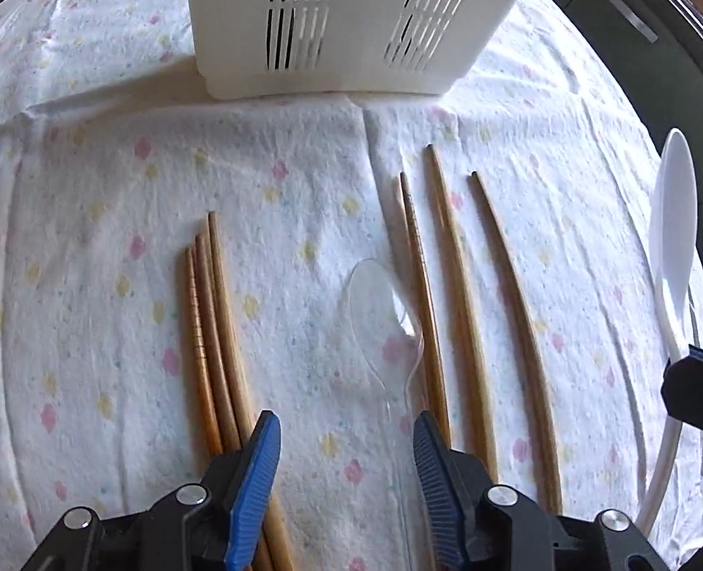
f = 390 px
[request] Is it the case that point 57,341 lies farther from the camera than point 305,137? True or false?
[reply] False
[request] What's the depth of point 419,387 in this frame in cm?
[reply] 15.1 centimeters
[request] What's the depth to point 71,108 in cm?
[reply] 15.4 centimeters
[request] Which one is more distant from the lens: point 298,165 or point 365,461?
[reply] Point 298,165
[request] Estimate, in the real 3D scene, the distance from point 347,50 to point 57,341. Report lengths in cm.
[reply] 17.6 centimeters
[request] I need to know: is point 347,50 over 6 centimeters from the camera? True or false?
[reply] True
[request] Estimate the real-world distance between point 419,387 and point 298,165. Report lengths in cm.
[reply] 10.9 centimeters
